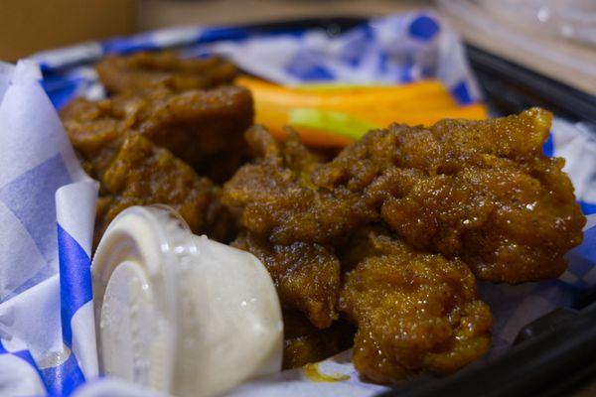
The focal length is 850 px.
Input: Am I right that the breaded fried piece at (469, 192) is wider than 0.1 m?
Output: Nope
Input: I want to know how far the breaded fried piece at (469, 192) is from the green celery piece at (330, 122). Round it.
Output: ~0.11 m
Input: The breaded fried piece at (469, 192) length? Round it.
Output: ~0.08 m
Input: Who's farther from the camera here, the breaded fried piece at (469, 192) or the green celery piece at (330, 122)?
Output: The green celery piece
